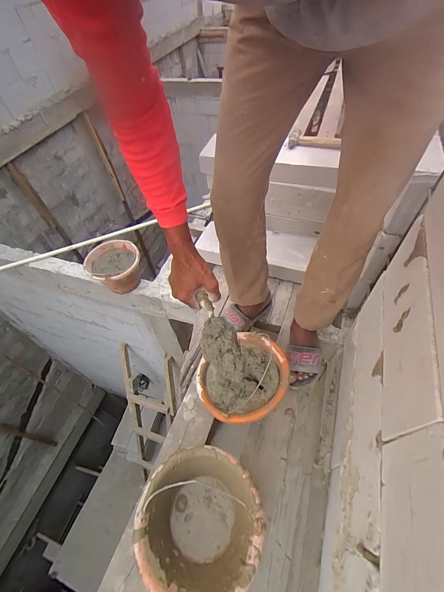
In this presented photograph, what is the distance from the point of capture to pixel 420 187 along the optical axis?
68.8 cm

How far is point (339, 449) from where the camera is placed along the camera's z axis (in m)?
0.774

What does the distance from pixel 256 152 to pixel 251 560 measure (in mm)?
797

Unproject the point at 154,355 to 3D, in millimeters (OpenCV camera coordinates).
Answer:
(-532, 472, 2135)

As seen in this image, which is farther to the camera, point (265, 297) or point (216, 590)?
point (265, 297)

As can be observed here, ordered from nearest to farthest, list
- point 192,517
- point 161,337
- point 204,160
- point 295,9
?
1. point 295,9
2. point 192,517
3. point 204,160
4. point 161,337

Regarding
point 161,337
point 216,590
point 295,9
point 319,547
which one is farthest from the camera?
point 161,337

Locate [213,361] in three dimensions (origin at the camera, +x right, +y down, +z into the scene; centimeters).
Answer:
(-1.7, 13.2, 54.5)

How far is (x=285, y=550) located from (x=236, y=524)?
788mm

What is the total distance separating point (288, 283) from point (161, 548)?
905mm

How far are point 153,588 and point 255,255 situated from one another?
2.433 feet

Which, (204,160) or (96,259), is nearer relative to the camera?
(204,160)

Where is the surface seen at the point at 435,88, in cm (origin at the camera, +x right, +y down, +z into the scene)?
(31.2, -30.4, 39.3)

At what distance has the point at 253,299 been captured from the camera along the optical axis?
36.23 inches

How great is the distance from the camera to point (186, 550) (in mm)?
603

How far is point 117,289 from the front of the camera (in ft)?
4.237

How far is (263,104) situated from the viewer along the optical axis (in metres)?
0.499

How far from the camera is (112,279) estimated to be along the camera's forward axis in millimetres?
1204

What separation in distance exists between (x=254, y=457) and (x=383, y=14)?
35.86 inches

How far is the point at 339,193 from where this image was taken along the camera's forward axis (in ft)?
1.813

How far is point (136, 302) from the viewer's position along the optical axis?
4.739 feet

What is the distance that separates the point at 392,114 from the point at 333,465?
0.873m

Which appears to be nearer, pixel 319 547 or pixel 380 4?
pixel 380 4
